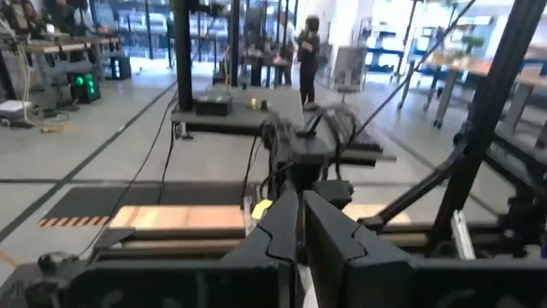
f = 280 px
farther from lens, pixel 126,142 or pixel 478,53	pixel 478,53
less depth (pixel 344,67 vs pixel 155,194)	pixel 155,194
pixel 416,159 camera distance (metres)	3.2
lens-to-pixel 36,198 distance (metres)	2.0
pixel 15,181 z-depth (metres)	2.2
